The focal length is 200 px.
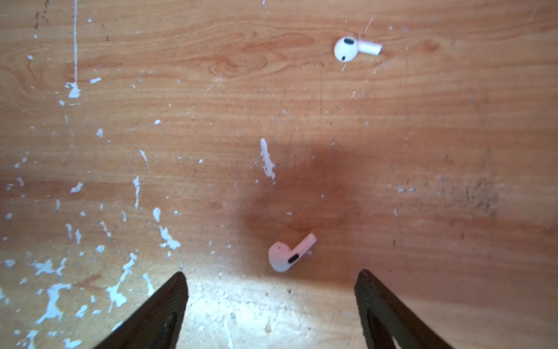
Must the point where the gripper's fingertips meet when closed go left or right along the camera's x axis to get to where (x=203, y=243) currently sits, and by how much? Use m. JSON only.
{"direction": "left", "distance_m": 0.049}

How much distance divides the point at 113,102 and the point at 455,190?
25.8cm

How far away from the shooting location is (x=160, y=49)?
0.523 ft

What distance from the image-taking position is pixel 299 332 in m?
0.127

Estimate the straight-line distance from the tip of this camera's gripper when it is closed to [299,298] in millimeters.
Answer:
50

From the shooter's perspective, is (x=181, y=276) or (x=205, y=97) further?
(x=205, y=97)

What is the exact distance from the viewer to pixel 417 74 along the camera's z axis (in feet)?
0.441

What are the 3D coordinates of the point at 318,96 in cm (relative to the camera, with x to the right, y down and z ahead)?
(3.3, -4.8, 14.1)

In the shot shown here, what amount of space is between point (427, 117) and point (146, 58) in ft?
0.710

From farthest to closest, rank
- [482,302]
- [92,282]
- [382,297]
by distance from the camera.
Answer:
[92,282] > [482,302] > [382,297]

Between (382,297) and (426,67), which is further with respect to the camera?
(426,67)

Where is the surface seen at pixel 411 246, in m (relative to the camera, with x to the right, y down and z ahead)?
(0.089, 0.047, 0.125)

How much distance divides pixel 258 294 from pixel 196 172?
0.091m

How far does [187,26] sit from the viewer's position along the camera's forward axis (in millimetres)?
159

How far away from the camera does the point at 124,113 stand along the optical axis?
0.518 ft

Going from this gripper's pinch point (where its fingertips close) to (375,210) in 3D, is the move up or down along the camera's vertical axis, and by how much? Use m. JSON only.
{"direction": "up", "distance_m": 0.024}

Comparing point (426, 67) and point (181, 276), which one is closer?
point (181, 276)

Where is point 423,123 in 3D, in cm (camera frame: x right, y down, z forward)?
(10.2, -2.8, 13.1)

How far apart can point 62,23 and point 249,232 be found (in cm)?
23.8

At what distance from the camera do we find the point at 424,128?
0.429 feet

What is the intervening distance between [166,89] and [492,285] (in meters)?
0.254

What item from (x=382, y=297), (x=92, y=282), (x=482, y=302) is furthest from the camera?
(x=92, y=282)

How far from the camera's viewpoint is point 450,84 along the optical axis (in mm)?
131

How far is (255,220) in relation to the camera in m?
0.138

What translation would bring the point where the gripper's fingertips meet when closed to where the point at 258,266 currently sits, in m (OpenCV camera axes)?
(-0.009, 0.013, 0.040)

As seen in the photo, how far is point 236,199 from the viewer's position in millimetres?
141

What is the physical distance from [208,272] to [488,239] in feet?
0.596
